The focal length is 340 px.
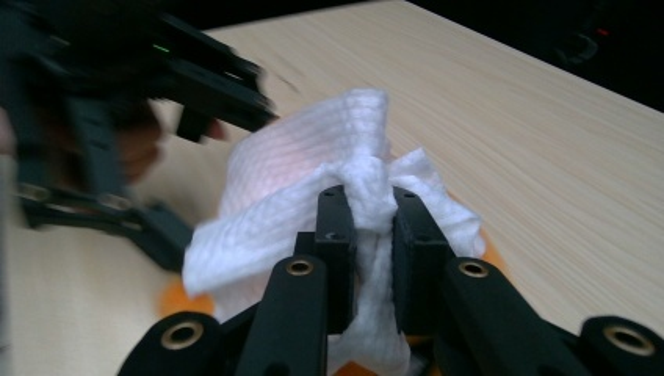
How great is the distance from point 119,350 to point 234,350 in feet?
0.522

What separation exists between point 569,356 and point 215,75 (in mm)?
173

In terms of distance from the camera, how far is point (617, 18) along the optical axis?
146.8 centimetres

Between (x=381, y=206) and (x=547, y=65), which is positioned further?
(x=547, y=65)

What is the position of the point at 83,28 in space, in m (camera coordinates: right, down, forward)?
(-0.097, -0.062, 0.132)

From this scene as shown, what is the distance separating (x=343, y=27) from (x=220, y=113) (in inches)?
16.06

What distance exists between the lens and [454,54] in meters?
0.467

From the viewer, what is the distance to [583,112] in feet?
1.239

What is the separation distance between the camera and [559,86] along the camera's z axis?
0.417 metres

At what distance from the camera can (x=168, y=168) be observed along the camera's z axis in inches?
10.92

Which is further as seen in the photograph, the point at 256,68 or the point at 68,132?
the point at 256,68

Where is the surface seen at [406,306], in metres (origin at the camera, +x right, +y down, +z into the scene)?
(0.016, 0.026, 0.075)

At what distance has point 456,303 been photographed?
6.1 centimetres

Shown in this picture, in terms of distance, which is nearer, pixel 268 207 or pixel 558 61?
pixel 268 207

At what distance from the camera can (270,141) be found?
151 mm

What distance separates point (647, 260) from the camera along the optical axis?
0.237 meters

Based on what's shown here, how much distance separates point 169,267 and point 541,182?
0.292 meters

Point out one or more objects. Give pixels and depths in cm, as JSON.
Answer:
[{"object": "white wipe", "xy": [368, 188], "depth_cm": 9.2}]
